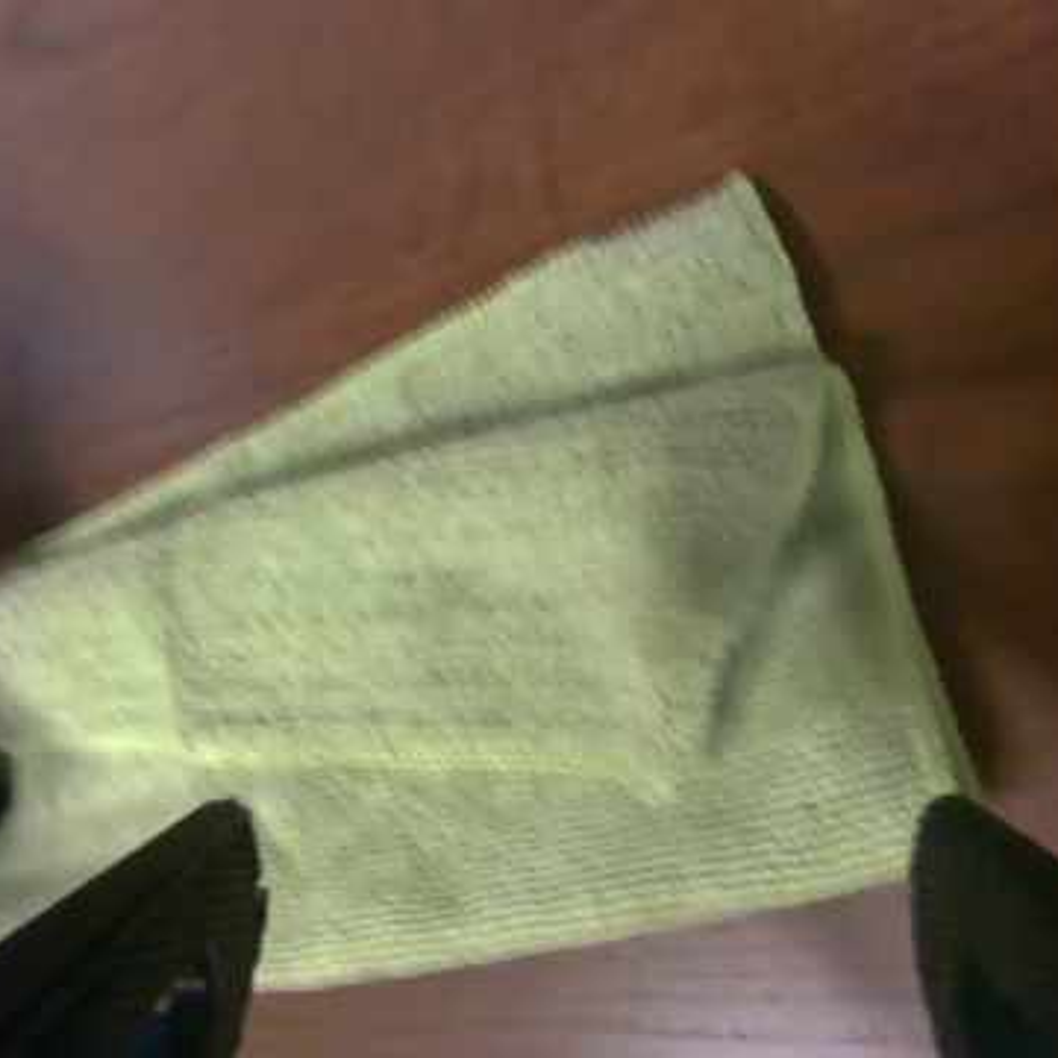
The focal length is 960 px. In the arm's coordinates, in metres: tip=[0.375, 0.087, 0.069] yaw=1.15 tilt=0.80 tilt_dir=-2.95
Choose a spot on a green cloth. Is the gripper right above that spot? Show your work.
Green cloth: pixel (495, 621)
Where the gripper would land: (793, 814)
Gap right in the image: about -0.054 m
Gap up in the image: about 0.033 m
Image right, in the arm's axes = (cos(yaw), sin(yaw)) = (cos(1.15), sin(1.15)) = (0.408, 0.913)
Image up, in the arm's axes = (-sin(yaw), cos(yaw)) = (-0.913, 0.408)
Move = gap right * image right + gap up * image up = -0.054 * (0.408, 0.913) + 0.033 * (-0.913, 0.408) = (-0.052, -0.036) m
New position = tip + move = (0.375, 0.087) + (-0.052, -0.036) = (0.323, 0.051) m
Length of the move = sqrt((-0.052)^2 + (-0.036)^2) = 0.063 m
Lined up (within 0.02 m)? 0.063 >= 0.02, so no
